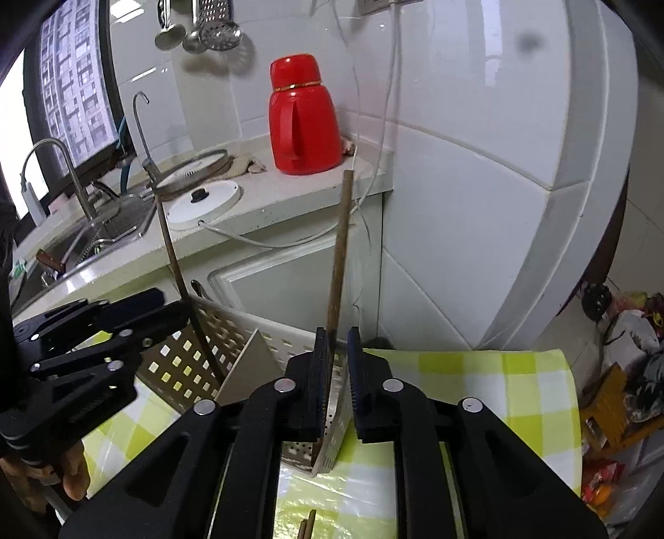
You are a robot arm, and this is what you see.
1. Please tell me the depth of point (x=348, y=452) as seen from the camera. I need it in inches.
8.4 inches
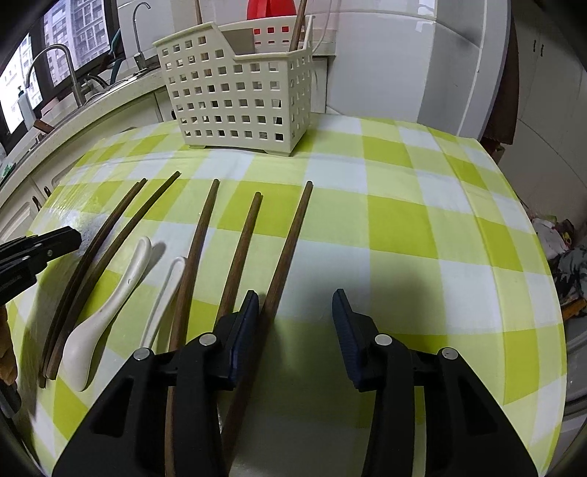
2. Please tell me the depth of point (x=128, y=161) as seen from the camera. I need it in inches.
9.8 inches
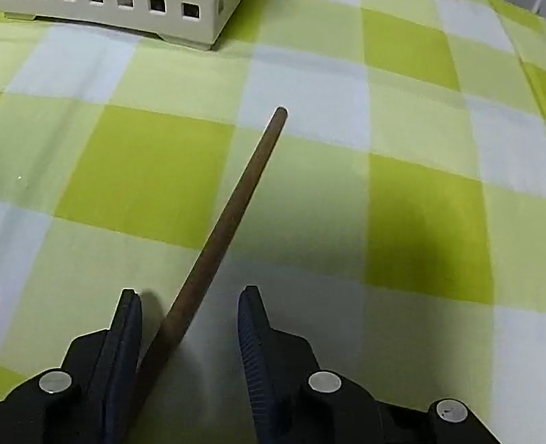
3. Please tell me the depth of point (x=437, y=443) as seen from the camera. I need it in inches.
2.6 inches
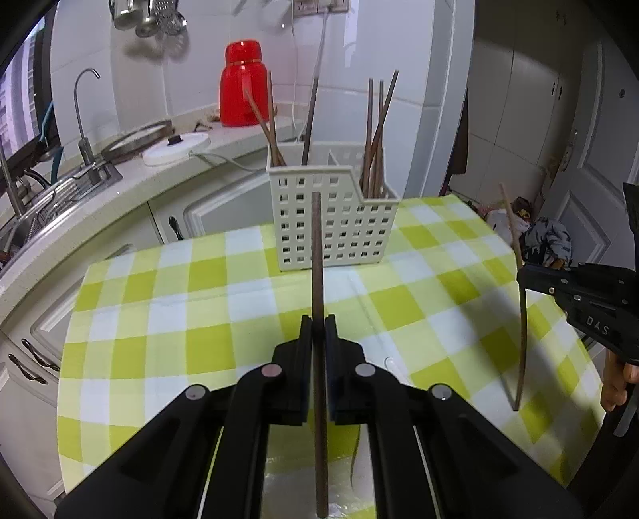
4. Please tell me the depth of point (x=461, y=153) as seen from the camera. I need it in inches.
25.5 inches
